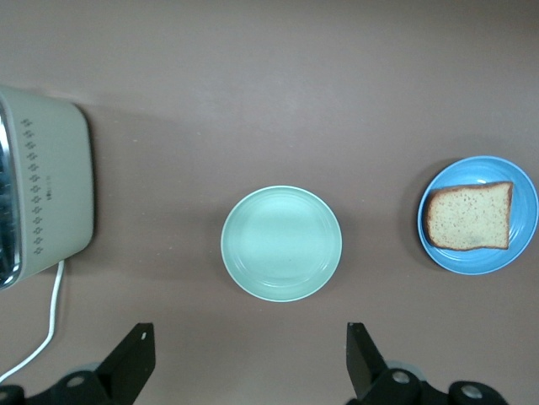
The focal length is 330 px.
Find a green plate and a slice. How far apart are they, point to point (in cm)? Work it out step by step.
Green plate: pixel (281, 240), depth ≈ 55.5 cm
Slice: pixel (466, 217), depth ≈ 52.4 cm
Gap across the image ≈ 30.2 cm
Depth gap = 55.5 - 52.4 = 3.1 cm
Distance = sqrt(gap across the image^2 + depth gap^2) = sqrt(30.2^2 + 3.1^2) = 30.4 cm
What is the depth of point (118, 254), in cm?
56.6
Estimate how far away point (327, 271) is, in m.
0.55
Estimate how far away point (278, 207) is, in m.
0.55
